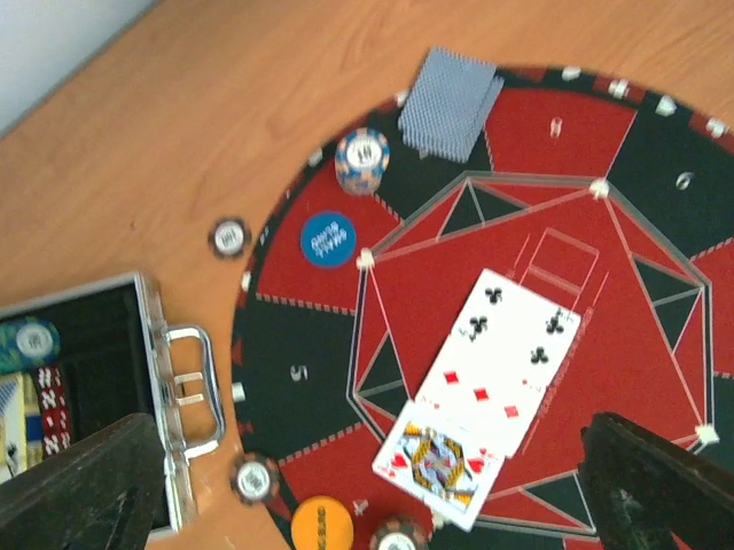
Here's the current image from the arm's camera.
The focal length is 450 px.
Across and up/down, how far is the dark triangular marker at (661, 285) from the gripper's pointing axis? Right: 23.2 centimeters, down: 8.3 centimeters.
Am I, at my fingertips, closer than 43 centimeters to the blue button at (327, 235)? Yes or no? Yes.
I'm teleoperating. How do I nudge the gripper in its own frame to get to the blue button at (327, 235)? Left: 3.6 centimeters, down: 5.9 centimeters, forward: 29.4 centimeters.
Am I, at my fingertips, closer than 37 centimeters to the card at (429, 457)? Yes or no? Yes.
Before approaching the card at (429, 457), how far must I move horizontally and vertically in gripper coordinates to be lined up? Right: 4.8 centimeters, down: 20.1 centimeters.
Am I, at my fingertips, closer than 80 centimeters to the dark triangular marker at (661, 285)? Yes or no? Yes.
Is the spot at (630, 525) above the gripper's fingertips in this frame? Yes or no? No.
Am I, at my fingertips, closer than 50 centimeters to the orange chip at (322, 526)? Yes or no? Yes.
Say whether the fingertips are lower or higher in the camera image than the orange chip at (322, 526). Higher.
